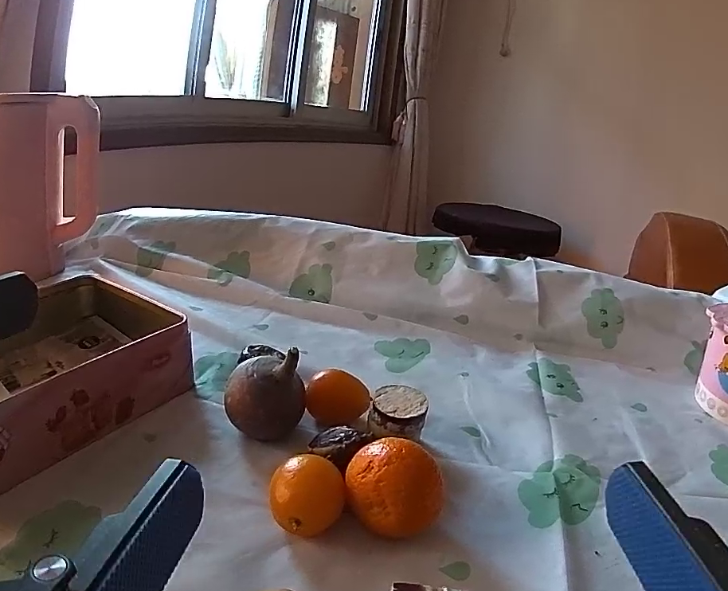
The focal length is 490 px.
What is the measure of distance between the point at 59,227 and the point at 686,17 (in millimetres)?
2643

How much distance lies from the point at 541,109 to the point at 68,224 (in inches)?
92.79

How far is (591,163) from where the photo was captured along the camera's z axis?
2.206m

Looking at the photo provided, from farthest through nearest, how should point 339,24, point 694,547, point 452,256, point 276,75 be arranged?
1. point 339,24
2. point 276,75
3. point 452,256
4. point 694,547

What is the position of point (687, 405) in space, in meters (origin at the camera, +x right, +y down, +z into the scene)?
(0.272, 0.091, 0.339)

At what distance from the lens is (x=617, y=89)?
204.3 centimetres

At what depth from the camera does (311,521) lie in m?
0.194

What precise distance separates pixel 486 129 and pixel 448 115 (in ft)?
0.764

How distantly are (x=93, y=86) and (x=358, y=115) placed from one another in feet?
4.443

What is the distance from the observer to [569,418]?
1.009 ft

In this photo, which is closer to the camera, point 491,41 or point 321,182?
point 321,182

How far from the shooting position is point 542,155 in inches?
91.83

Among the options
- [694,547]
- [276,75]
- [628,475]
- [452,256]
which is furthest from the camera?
[276,75]

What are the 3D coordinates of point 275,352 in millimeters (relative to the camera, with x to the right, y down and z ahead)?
(-62, 39, 336)

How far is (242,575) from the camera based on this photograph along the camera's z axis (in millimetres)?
177

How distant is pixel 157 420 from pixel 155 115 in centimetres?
138.0

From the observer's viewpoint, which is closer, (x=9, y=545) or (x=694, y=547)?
(x=694, y=547)

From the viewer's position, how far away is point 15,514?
0.178m

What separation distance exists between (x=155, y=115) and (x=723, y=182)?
7.934 feet

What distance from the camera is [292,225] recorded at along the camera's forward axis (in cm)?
52.6

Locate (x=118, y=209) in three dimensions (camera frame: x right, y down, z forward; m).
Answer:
(-0.729, -0.259, 1.304)

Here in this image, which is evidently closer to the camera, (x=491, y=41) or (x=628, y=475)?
(x=628, y=475)

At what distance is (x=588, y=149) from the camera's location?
7.213ft
